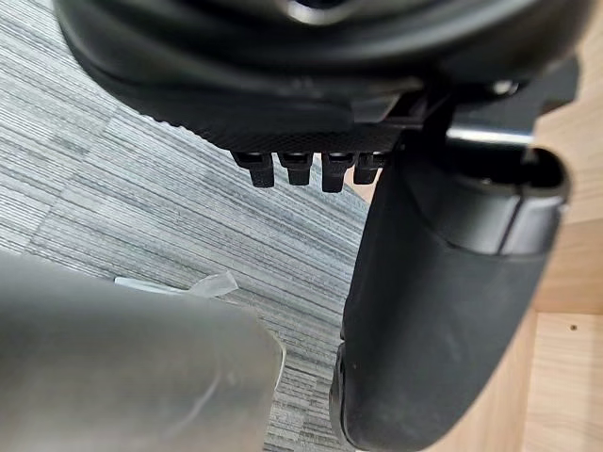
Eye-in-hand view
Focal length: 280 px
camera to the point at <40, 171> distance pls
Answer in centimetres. 38.8
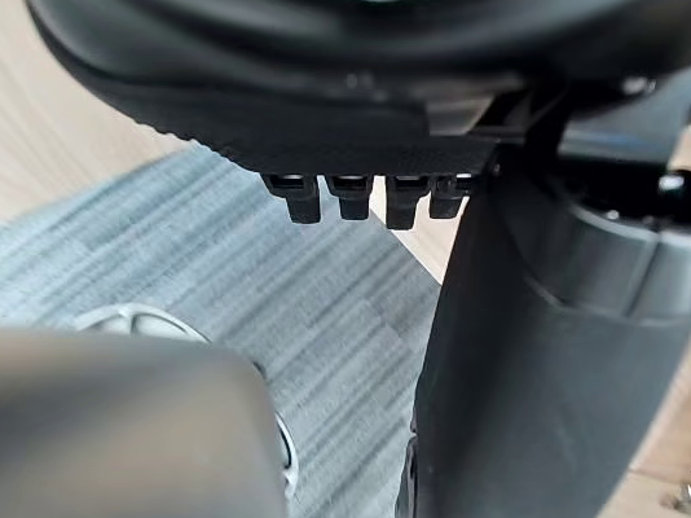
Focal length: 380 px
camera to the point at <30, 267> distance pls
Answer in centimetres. 57.6
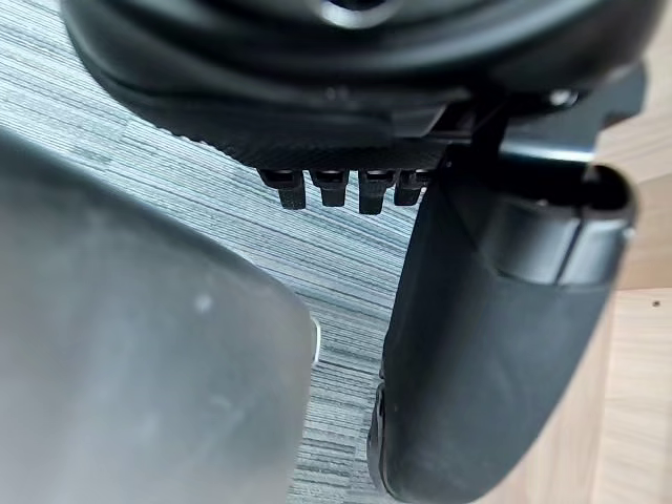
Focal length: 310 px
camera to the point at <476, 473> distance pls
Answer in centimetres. 6.2
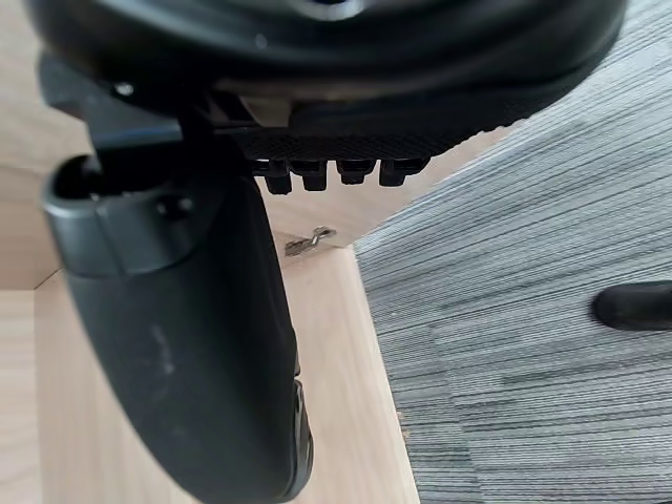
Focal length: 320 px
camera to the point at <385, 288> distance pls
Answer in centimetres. 69.4
